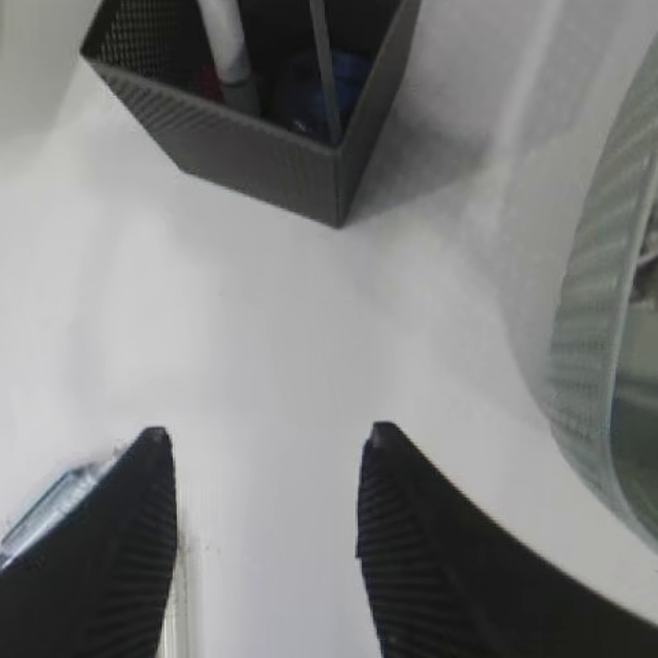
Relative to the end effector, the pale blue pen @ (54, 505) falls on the left.
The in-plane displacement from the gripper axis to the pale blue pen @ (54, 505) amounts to 0.079 m to the left and 0.107 m down.
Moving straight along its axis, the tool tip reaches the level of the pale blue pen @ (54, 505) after 0.109 m.
